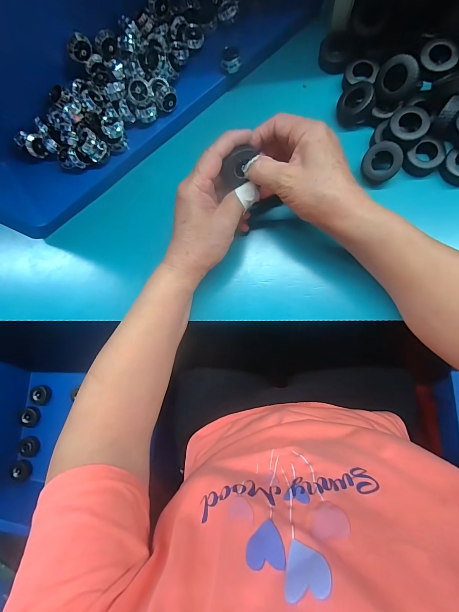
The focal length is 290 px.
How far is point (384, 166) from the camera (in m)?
0.301
